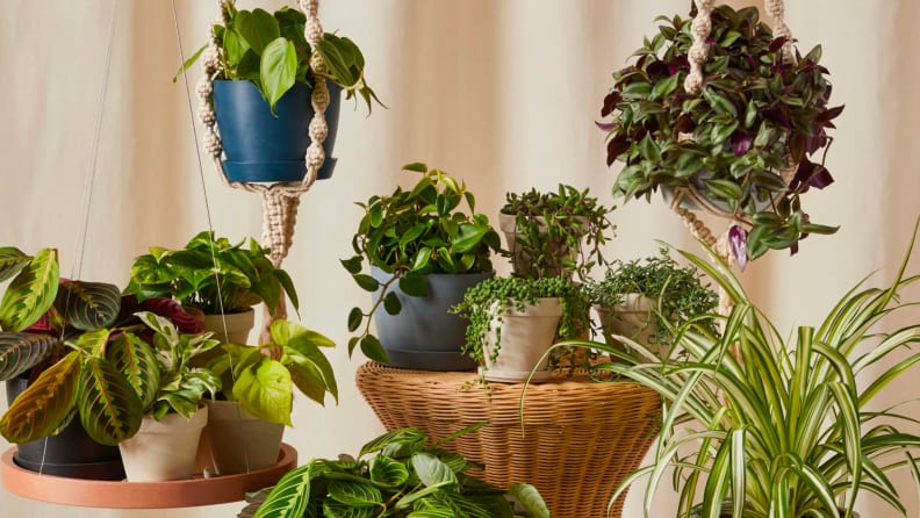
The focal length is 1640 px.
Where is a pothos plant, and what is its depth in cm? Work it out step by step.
Position in the image: (284, 54)
Opposite edges: (214, 35), (379, 100)
Size in the image = √((379 − 214)² + (100 − 35)²) = 177 px
Real size ≈ 21.6 cm
Depth = focal length × real size ÷ size in the image = 1640 × 21.6 ÷ 177 = 200.1 cm
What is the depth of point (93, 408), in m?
1.761
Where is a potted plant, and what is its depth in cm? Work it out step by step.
Position in the image: (418, 270)
Opposite edges: (402, 365), (437, 170)
Size in the image = √((437 − 402)² + (365 − 170)²) = 198 px
Real size ≈ 26.6 cm
Depth = focal length × real size ÷ size in the image = 1640 × 26.6 ÷ 198 = 220.3 cm
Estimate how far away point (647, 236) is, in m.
2.841
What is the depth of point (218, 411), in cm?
188.8
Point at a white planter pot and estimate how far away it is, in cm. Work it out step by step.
Position in the image: (523, 342)
Opposite edges: (496, 380), (553, 297)
Size in the image = √((553 − 496)² + (380 − 297)²) = 101 px
Real size ≈ 12.7 cm
Depth = focal length × real size ÷ size in the image = 1640 × 12.7 ÷ 101 = 206.2 cm
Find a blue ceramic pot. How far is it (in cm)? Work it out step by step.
Position in the image: (270, 131)
Opposite edges: (217, 126), (335, 139)
Size in the image = √((335 − 217)² + (139 − 126)²) = 119 px
Real size ≈ 14.6 cm
Depth = focal length × real size ÷ size in the image = 1640 × 14.6 ÷ 119 = 201.2 cm
